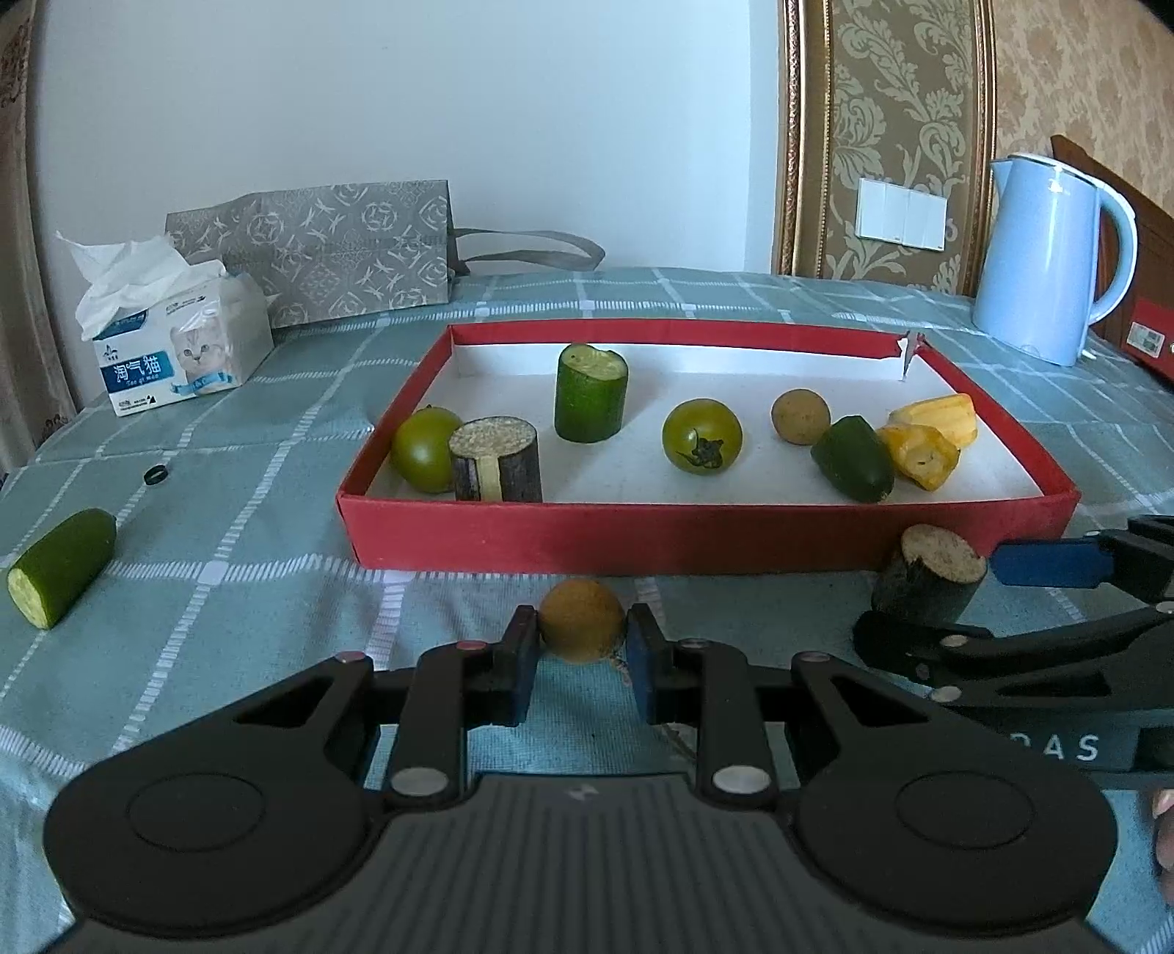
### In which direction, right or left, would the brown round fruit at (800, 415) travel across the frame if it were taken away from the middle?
right

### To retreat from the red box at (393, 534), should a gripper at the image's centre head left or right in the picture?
right

